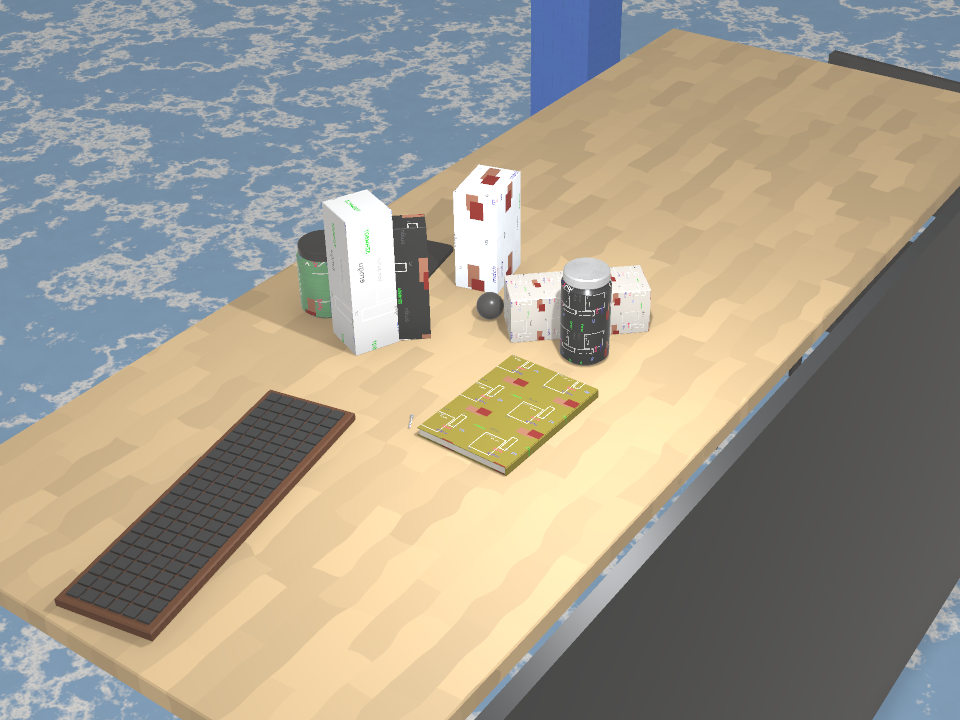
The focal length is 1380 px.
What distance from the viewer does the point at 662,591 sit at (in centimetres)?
136.6

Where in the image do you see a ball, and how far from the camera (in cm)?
(490, 305), 196.3 cm

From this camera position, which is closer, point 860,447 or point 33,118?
point 860,447

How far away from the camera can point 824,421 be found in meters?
1.648

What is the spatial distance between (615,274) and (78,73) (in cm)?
377.4

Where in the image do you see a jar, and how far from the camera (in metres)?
[585,311], 1.833 metres

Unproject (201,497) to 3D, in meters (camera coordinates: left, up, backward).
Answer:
(0.331, -0.163, -1.641)

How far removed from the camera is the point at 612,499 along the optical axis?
5.422 ft

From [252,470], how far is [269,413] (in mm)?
116

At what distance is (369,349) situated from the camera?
1923 mm

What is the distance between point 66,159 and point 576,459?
3315 mm

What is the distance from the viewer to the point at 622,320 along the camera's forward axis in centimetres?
193.9

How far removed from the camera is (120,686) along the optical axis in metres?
2.647

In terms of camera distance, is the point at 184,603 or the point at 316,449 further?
the point at 316,449

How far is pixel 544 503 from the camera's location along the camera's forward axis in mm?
1648

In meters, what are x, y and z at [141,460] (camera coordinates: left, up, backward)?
(0.424, -0.126, -1.729)

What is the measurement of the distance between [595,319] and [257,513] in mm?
526

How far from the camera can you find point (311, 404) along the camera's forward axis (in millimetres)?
1794

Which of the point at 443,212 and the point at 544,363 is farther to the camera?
the point at 443,212
